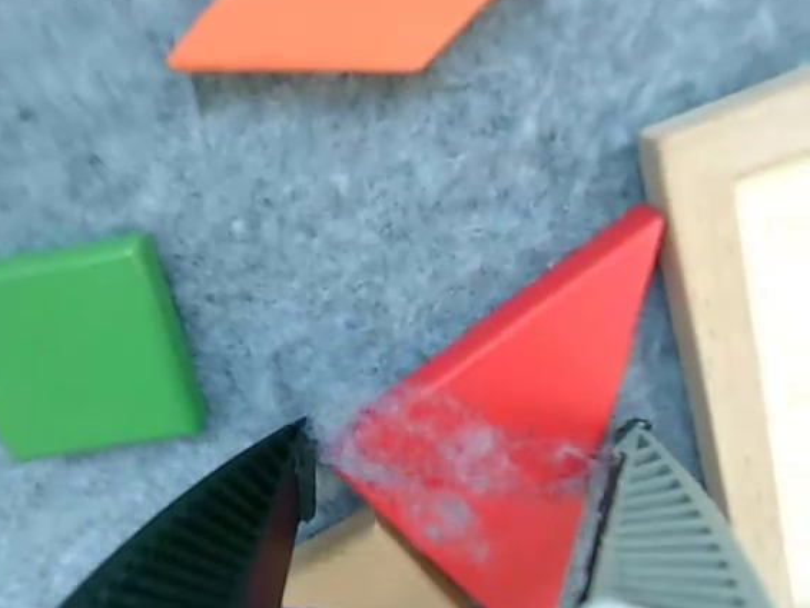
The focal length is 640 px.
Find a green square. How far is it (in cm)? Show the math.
Location: (66, 346)
Opposite edges: (47, 251), (90, 451)
Apparent size = √((90 - 47)² + (451 - 251)²) = 205 px
Real size ≈ 3.5 cm
Distance from the camera = focal length × real size / apparent size = 640 × 3.5 / 205 = 10.9 cm
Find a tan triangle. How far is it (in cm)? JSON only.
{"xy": [374, 578], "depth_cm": 12.5}
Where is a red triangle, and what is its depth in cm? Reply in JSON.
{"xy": [524, 405], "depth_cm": 10.8}
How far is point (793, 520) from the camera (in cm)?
12.3
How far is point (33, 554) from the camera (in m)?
0.135
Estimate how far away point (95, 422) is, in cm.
11.0
